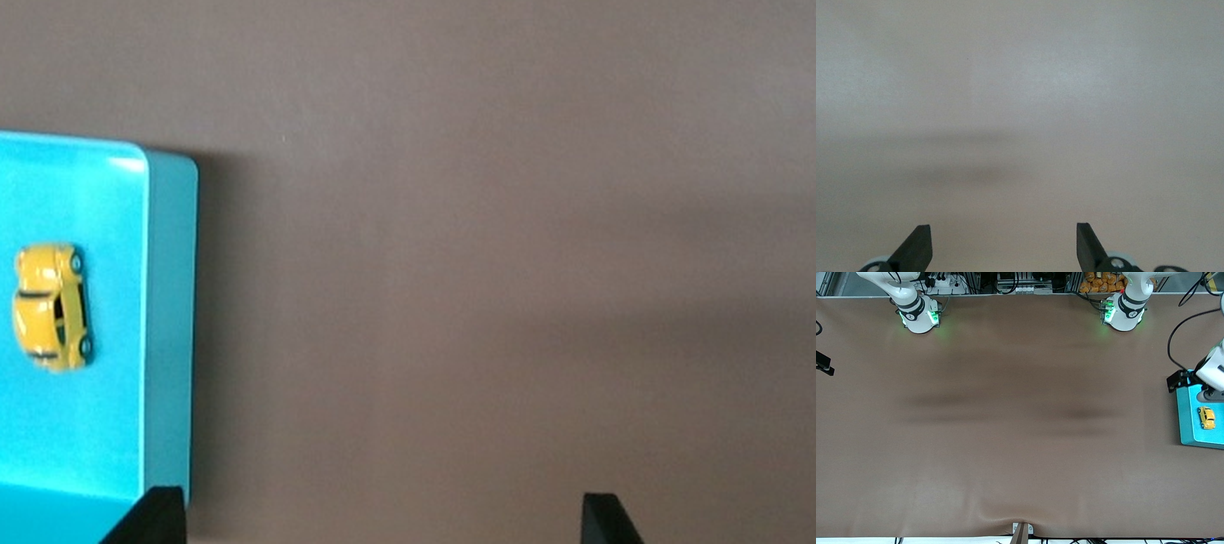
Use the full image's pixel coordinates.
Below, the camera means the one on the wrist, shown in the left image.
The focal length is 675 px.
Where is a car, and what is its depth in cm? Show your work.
Position in the image: (51, 308)
Edge pixels: (42, 243), (55, 371)
Span in the image = √((55 − 42)² + (371 − 243)²) = 129 px
True span ≈ 10.3 cm
Distance from the camera = focal length × true span ÷ span in the image = 675 × 10.3 ÷ 129 = 53.9 cm
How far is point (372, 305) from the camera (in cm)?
53.7
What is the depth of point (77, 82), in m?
0.525
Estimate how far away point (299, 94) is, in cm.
51.3
